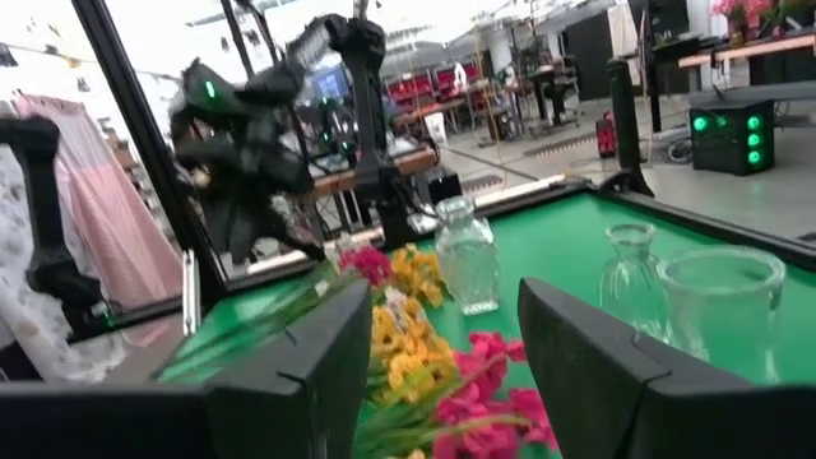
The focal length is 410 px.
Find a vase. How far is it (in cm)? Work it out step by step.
Pixel: (466, 241)
Opposite edges: (455, 196), (479, 313)
Apparent span = √((479 − 455)² + (313 − 196)²) = 119 px
Real span ≈ 14.0 cm
Depth = focal length × real span ÷ apparent span = 410 × 14.0 ÷ 119 = 48.2 cm
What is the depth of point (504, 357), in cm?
31.5
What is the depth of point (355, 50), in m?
0.72
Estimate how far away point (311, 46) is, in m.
0.61
